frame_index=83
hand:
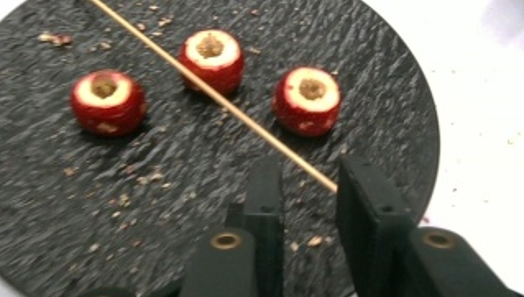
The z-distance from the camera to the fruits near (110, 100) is 15 cm.
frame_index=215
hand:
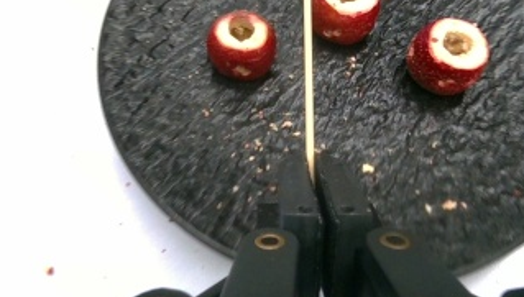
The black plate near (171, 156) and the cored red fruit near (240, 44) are 5 cm apart.
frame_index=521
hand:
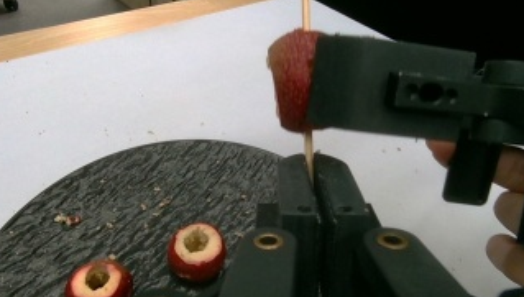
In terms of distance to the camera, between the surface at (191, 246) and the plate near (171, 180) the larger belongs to the plate near (171, 180).
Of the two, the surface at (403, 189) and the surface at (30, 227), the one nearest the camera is the surface at (30, 227).
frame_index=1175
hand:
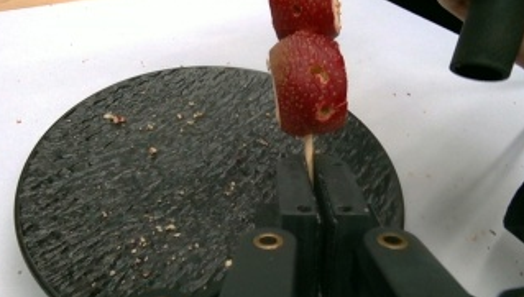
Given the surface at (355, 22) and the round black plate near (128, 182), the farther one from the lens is the surface at (355, 22).
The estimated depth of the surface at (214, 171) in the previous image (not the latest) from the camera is 24 cm.
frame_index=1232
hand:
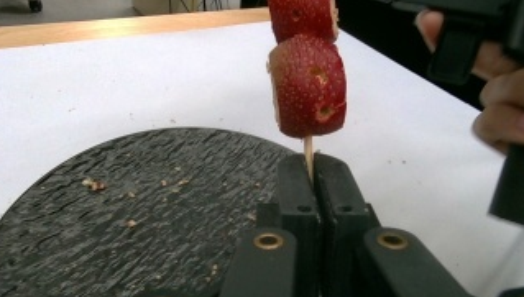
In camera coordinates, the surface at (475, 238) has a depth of 26 cm.
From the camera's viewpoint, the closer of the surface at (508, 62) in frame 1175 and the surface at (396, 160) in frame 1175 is the surface at (508, 62) in frame 1175.
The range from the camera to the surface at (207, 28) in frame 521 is 44 cm.
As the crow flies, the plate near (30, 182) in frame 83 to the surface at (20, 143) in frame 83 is 2 cm.
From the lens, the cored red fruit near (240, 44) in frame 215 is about 15 cm away.
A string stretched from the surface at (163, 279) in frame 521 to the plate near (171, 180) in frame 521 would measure 7 cm.
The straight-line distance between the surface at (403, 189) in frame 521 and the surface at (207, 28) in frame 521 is 30 cm.
